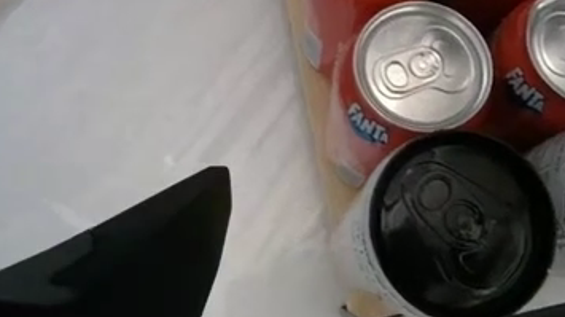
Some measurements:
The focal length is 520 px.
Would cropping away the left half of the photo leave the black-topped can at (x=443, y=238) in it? yes
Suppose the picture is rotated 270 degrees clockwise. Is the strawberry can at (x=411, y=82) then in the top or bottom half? top
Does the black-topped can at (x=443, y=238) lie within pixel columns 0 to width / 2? no
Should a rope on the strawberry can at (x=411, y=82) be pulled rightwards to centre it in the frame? no
